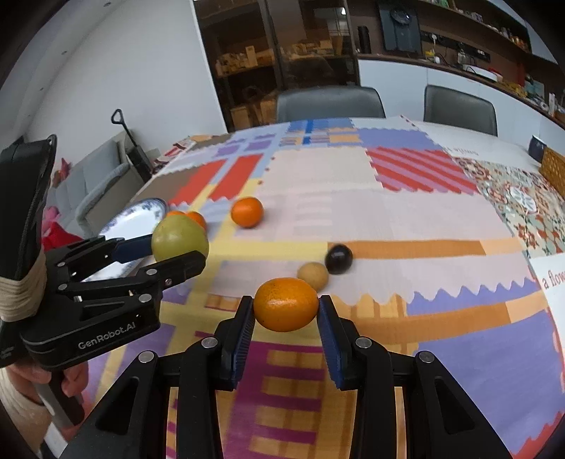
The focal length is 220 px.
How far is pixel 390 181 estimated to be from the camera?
291 millimetres

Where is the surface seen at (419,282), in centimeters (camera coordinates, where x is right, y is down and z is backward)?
(12.3, 3.6, -17.2)

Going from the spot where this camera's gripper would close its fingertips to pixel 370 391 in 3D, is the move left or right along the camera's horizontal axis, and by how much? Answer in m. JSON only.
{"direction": "right", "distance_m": 0.023}

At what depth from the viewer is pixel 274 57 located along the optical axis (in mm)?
882

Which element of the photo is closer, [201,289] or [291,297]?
[291,297]

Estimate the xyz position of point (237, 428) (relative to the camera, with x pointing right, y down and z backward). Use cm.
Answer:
(-3.6, 13.4, -11.3)

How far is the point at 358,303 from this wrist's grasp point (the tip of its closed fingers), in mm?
75

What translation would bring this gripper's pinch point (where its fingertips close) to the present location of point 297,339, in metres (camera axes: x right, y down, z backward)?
(0.008, 0.039, -0.031)

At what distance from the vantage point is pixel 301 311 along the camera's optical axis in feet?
0.351

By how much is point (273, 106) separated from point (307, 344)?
1384mm

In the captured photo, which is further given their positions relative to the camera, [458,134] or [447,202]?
[458,134]

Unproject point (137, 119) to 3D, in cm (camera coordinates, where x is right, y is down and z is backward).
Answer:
(-136.8, -114.3, -142.1)

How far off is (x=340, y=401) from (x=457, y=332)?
0.368 feet

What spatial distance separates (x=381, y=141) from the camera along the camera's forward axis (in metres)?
0.413

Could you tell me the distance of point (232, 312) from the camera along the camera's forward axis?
18.7 centimetres

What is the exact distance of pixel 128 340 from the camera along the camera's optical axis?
7.4 centimetres

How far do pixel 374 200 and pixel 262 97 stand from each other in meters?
1.318

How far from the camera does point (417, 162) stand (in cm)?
32.8

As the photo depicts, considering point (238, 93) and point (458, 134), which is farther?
point (238, 93)

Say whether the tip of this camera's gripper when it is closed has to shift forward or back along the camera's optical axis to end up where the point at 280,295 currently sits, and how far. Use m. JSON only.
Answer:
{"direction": "back", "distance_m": 0.020}

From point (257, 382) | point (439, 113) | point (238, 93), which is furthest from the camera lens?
point (238, 93)

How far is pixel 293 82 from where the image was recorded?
1033mm

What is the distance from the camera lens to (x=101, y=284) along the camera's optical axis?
83mm

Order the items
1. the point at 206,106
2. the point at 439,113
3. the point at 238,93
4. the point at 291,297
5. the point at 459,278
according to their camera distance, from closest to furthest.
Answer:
1. the point at 291,297
2. the point at 459,278
3. the point at 439,113
4. the point at 238,93
5. the point at 206,106

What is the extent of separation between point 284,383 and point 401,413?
8.7cm

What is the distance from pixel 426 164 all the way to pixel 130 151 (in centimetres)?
206.9

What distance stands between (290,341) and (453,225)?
0.757 ft
